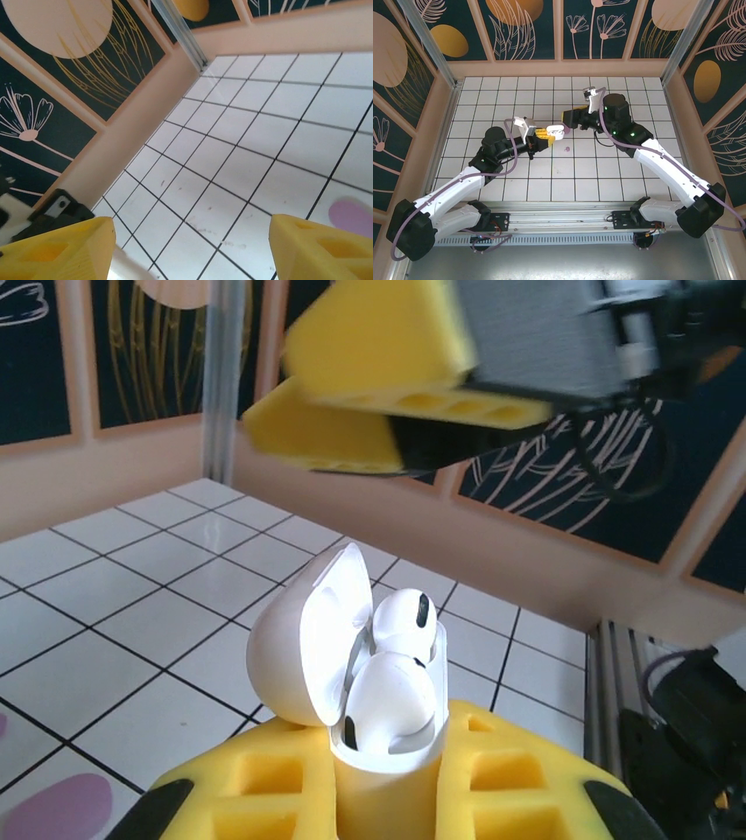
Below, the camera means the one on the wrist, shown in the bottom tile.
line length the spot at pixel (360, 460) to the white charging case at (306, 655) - 12 cm.
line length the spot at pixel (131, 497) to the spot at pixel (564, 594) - 70 cm.
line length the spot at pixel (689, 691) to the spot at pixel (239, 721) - 38 cm.
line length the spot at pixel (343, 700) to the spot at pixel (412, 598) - 3 cm.
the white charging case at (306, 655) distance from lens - 7 cm.
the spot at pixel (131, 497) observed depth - 73 cm.
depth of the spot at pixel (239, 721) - 41 cm.
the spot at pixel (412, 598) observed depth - 10 cm.
